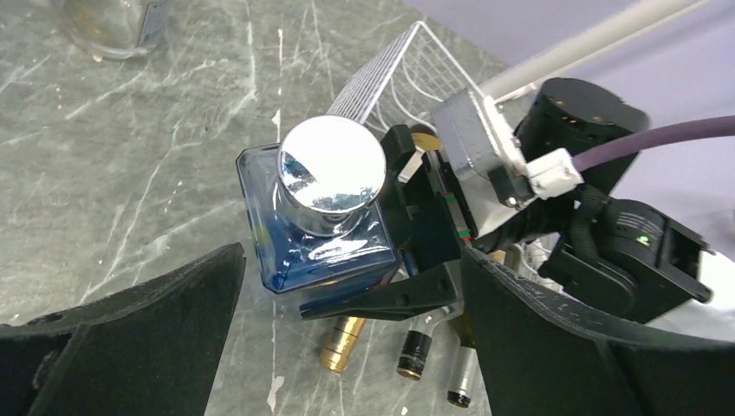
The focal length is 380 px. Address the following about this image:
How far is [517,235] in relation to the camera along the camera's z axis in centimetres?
26.5

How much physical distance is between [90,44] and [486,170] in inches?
14.40

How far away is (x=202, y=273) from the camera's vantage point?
0.370 feet

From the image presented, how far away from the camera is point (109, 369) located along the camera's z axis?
73 millimetres

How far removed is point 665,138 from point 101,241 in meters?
0.40

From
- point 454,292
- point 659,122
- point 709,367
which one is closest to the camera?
point 709,367

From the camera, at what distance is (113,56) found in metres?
0.34

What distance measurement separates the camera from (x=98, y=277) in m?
0.31

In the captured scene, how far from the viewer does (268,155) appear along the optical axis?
0.14m

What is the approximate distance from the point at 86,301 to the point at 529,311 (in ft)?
1.12

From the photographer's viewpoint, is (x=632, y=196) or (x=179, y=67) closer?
(x=179, y=67)

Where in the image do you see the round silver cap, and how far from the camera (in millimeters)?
[332, 176], 117 millimeters

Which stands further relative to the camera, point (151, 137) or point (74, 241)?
point (151, 137)

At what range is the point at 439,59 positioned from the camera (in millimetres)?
425

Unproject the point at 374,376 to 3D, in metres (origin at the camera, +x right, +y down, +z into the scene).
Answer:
(0.009, 0.198, 0.444)

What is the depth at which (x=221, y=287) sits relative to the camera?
12.7 centimetres

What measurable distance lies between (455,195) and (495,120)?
58 mm

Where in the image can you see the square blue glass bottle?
(322, 256)

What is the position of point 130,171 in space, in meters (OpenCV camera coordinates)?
(-0.214, -0.036, 0.337)
